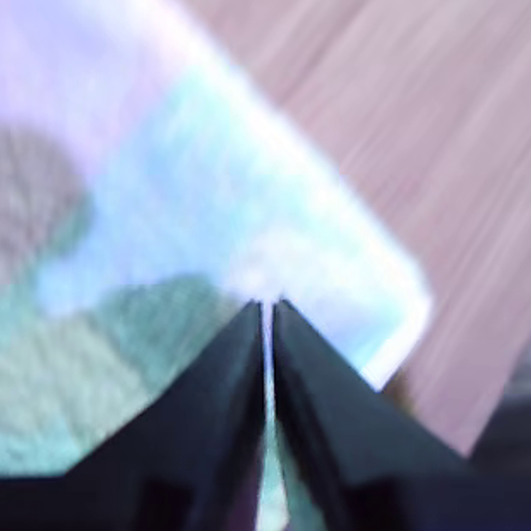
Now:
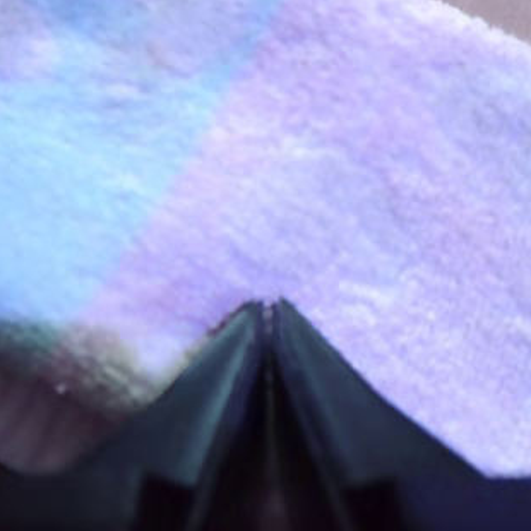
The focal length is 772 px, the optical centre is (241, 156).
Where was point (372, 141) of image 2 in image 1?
out of view
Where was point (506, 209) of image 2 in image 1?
[51, 101]
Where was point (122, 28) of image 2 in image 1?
out of view
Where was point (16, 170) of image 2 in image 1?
out of view
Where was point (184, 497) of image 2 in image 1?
on the gripper
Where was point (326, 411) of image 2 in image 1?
on the gripper
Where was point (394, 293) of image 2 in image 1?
out of view
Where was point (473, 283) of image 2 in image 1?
out of view
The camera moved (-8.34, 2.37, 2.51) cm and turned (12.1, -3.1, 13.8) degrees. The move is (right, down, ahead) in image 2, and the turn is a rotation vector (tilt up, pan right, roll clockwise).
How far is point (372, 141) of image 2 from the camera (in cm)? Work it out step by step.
In image 1: out of view, so can't triangulate
Estimated depth ≈ 15.7 cm
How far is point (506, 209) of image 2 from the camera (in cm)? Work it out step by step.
In image 1: (51, 101)
Lens distortion: small
With the camera's turn undone = (51, 101) rotated by (-12.1, 3.1, -13.8) degrees = (104, 305)
Disparity in x = 104 − 506 = -402 px
Pixels from centre = 104 − 241 = -137 px
Depth = (focal length × move right − pixels from centre × move ahead) ÷ disparity = (772 × (-8.34) − (-137) × 2.51) ÷ (-402) = (-6438.48 − (-343.87)) ÷ (-402) = -6094.61 ÷ (-402) = 15.2 cm
